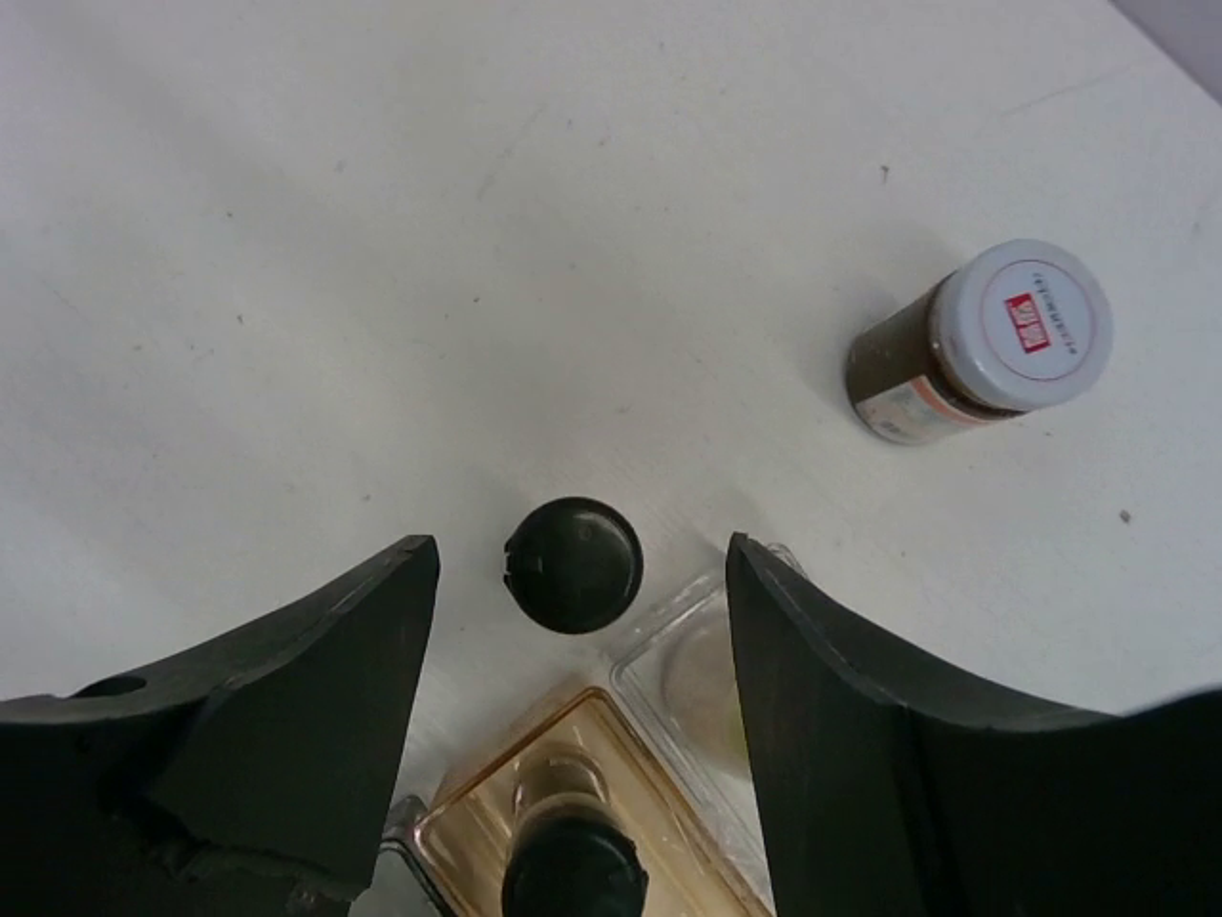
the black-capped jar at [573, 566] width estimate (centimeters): 4
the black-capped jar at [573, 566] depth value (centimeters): 22
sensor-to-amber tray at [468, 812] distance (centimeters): 25
